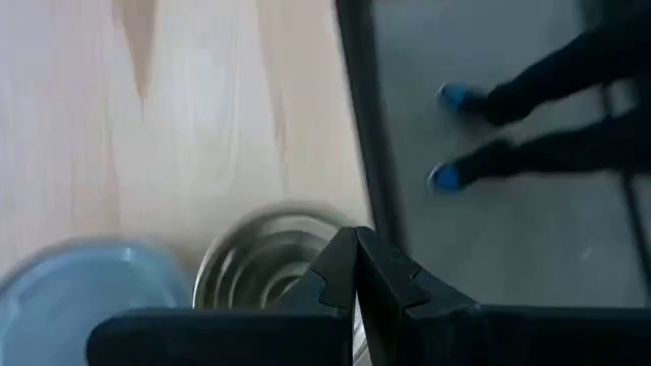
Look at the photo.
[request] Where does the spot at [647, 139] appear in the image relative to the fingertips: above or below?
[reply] above
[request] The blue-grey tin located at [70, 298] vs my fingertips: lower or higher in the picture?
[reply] lower
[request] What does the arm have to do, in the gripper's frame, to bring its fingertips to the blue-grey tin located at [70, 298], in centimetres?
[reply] left: 11.7 centimetres; down: 3.5 centimetres; forward: 1.5 centimetres
